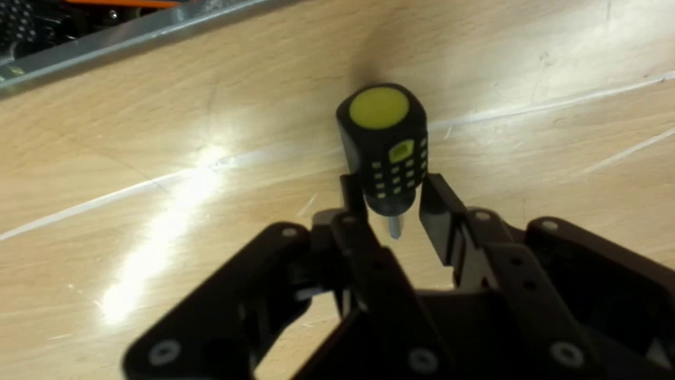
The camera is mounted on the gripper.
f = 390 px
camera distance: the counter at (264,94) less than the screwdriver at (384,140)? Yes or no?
No
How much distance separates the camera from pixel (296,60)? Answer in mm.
171
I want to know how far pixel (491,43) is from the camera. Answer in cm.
17.5
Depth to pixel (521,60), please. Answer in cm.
18.2
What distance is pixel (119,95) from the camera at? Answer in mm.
175
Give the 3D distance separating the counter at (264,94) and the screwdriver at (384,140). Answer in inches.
2.6
